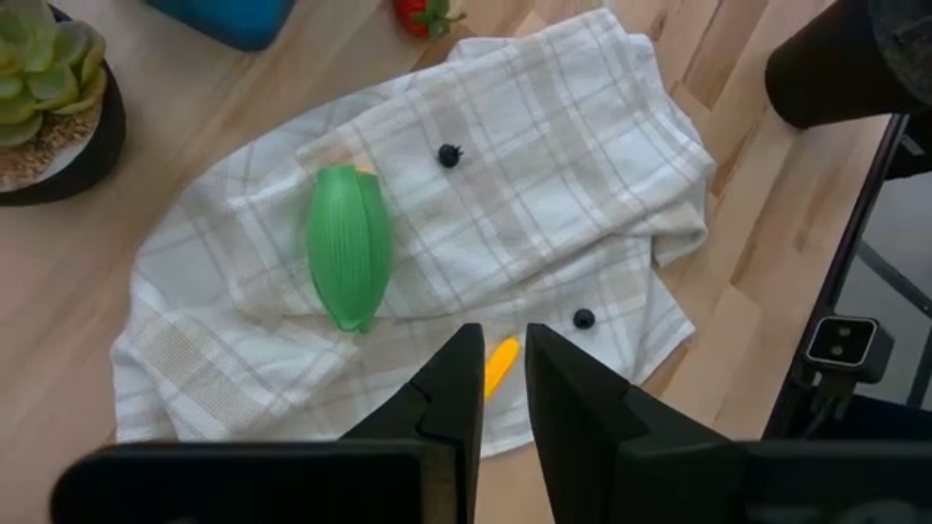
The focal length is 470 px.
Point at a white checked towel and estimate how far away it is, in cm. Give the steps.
Location: (532, 227)
Edge pixels: (132, 285), (703, 181)
Size in pixels = √((703 - 132)² + (285 - 181)²) = 580 px
Physical size ≈ 37.6 cm
Depth = focal length × physical size / size in pixels = 470 × 37.6 / 580 = 30.5 cm
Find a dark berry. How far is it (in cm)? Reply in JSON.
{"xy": [447, 155], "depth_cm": 29.9}
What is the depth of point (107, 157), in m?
0.24
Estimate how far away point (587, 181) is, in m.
0.34
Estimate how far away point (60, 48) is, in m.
0.20
